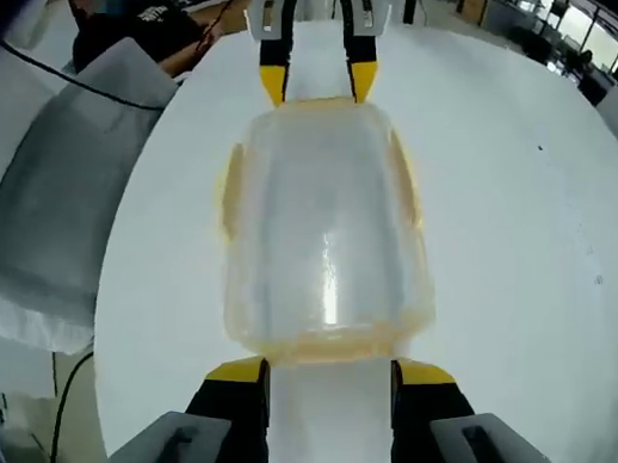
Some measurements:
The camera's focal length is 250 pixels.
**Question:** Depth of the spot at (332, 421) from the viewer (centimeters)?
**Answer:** Approximately 14 centimeters.

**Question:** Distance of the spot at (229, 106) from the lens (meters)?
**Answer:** Approximately 0.31 meters.

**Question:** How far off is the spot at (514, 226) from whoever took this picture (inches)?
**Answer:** Approximately 8 inches.

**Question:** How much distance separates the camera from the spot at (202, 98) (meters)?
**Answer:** Approximately 0.34 meters.

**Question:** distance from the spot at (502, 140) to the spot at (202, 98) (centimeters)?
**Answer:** Approximately 45 centimeters.

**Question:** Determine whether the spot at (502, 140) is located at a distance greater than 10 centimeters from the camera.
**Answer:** Yes.

